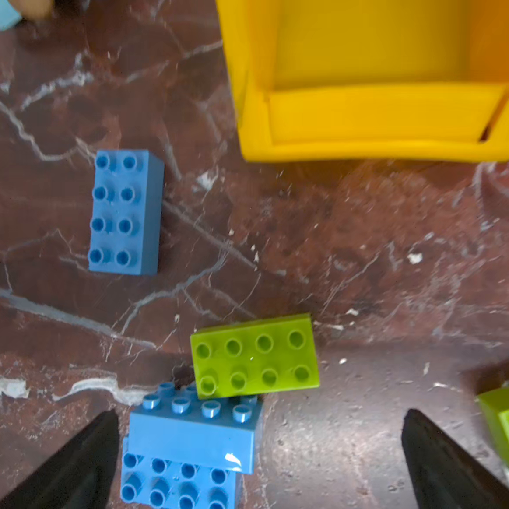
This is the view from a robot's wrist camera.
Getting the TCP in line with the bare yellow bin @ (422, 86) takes 66 mm to the right and 93 mm up.
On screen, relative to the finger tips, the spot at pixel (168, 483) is lower.
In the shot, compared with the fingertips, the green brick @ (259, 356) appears higher.
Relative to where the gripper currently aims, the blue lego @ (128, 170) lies 69 mm to the left and 57 mm up.
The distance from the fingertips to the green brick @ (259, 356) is 57 mm.
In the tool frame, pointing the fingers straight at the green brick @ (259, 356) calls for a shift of 1 mm to the right and 21 mm down.
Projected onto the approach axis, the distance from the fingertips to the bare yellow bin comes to 71 mm.
